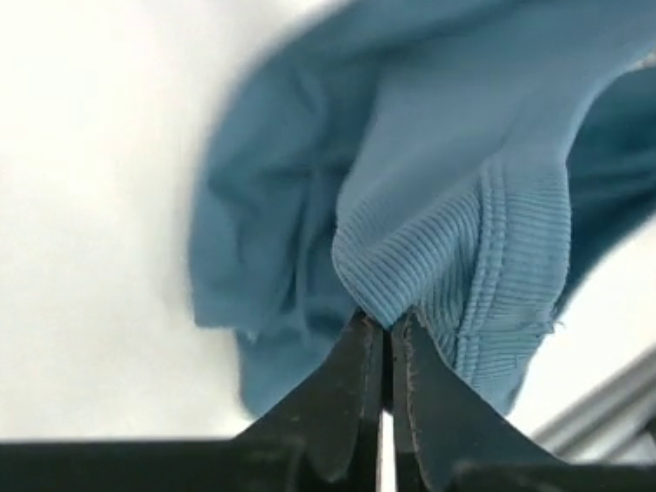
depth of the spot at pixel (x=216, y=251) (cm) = 38.4
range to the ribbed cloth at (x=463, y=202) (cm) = 14.0
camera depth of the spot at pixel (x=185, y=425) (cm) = 36.4
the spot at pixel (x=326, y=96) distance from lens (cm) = 39.0
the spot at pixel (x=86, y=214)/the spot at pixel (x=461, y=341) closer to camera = spot at pixel (x=461, y=341)
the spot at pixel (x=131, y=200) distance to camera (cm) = 38.3
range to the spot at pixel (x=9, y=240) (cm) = 35.8
